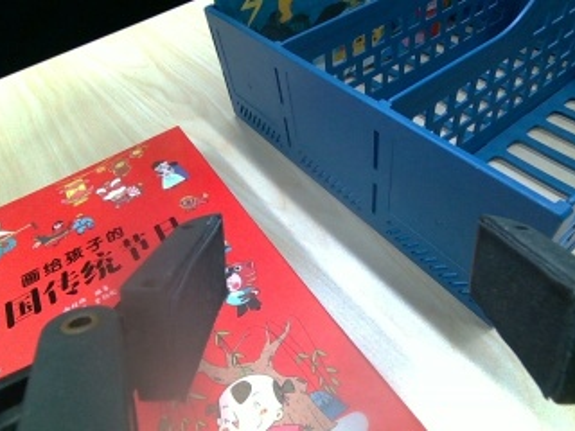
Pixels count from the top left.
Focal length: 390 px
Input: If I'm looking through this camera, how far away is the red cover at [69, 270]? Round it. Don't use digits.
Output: Twenty-two centimetres
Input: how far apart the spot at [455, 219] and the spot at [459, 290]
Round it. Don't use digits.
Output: Five centimetres
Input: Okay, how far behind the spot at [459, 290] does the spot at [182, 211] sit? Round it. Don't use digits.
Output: Four centimetres
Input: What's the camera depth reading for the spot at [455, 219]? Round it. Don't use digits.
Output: Seventeen centimetres
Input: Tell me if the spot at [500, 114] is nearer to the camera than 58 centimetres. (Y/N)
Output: Y
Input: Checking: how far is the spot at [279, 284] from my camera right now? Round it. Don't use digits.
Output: Nineteen centimetres
